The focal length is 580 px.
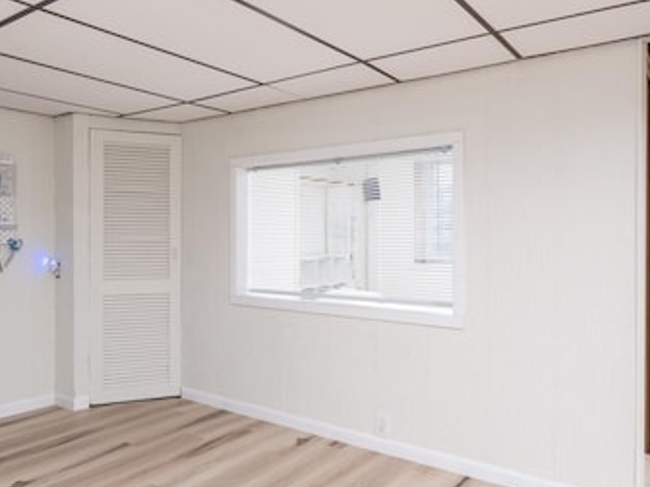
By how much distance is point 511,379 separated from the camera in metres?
3.00

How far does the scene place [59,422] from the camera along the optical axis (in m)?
3.98

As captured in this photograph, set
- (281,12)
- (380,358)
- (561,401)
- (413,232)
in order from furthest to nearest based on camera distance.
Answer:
(413,232) > (380,358) > (561,401) > (281,12)

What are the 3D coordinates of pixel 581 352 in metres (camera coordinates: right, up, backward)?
(1.24, -0.53, -2.80)

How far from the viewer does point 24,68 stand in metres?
3.15

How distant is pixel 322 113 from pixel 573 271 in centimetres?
184

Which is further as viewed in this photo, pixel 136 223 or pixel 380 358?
pixel 136 223

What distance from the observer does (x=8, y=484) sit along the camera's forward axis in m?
2.98

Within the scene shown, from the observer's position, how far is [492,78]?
123 inches

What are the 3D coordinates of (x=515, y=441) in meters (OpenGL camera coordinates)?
(0.99, -1.04, -2.98)

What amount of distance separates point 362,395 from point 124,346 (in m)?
1.96

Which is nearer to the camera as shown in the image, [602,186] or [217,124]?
[602,186]

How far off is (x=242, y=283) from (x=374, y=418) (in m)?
1.39

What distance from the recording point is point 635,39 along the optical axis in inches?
106

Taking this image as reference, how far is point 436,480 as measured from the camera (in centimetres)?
308

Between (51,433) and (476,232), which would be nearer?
(476,232)

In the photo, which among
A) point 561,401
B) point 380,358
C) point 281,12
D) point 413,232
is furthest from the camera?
point 413,232

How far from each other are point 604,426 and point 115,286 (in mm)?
3386

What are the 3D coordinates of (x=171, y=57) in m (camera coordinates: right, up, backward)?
(-0.76, 0.91, -2.94)

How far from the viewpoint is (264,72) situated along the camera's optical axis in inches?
127

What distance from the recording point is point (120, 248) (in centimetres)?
441

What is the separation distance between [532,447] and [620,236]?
1135 mm

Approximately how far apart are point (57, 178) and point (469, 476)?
11.6 feet
